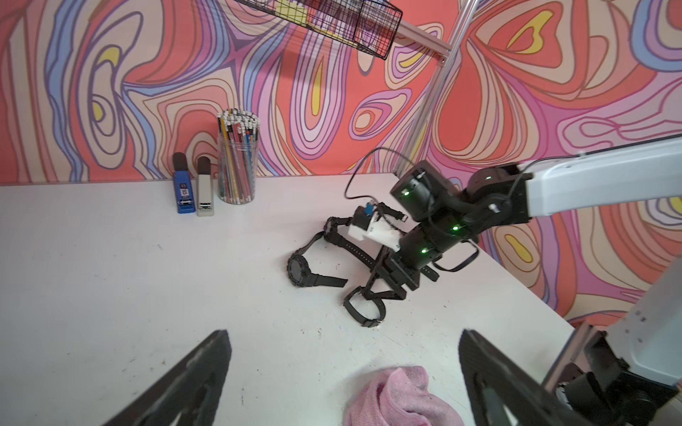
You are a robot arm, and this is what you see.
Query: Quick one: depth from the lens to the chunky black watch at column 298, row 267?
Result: 43.6 centimeters
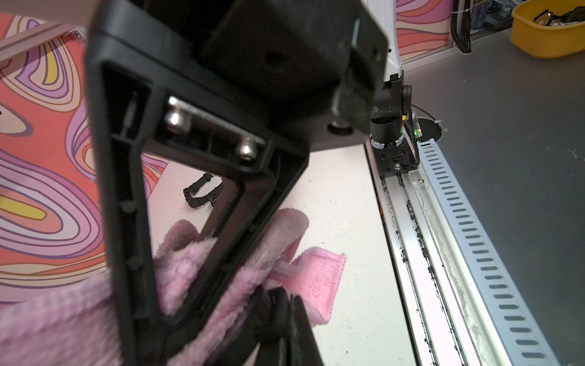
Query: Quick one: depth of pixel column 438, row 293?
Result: 30.1 centimeters
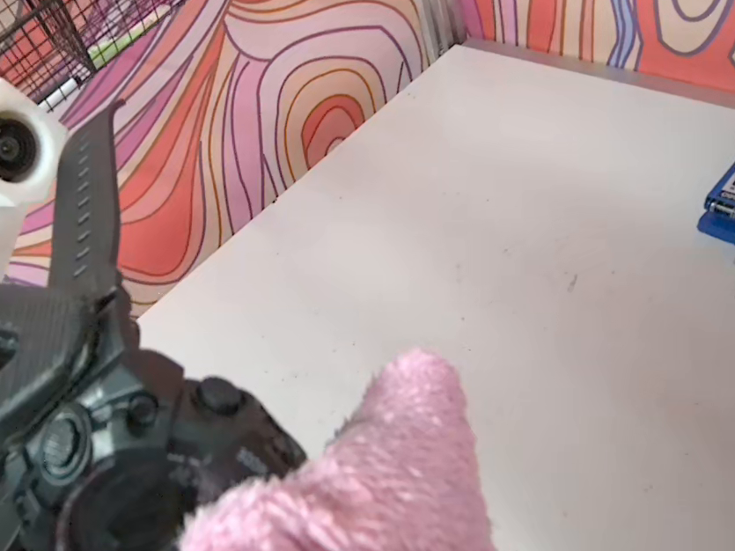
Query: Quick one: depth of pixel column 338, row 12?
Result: 69.5 centimeters
